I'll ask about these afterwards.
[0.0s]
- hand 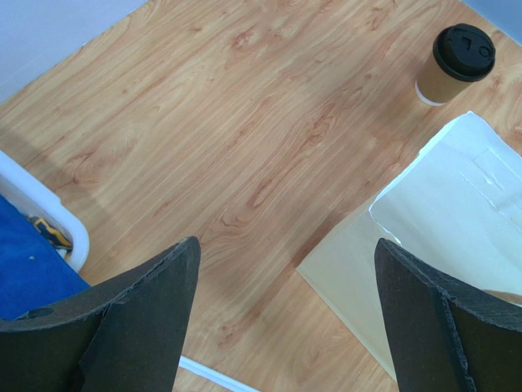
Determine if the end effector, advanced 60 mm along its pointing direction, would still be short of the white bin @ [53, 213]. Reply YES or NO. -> YES
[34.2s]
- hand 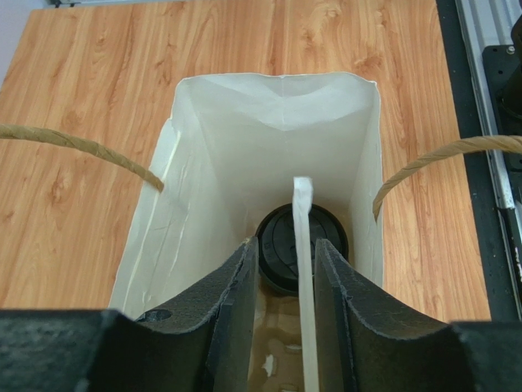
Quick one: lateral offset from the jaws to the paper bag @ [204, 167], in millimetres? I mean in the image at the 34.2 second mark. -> left: 59 mm
